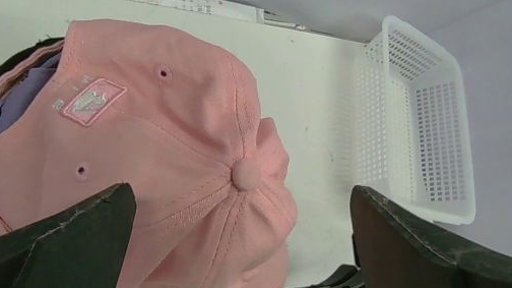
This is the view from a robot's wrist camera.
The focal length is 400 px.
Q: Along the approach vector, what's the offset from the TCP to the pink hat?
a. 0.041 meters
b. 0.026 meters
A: a
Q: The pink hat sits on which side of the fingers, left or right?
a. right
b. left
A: b
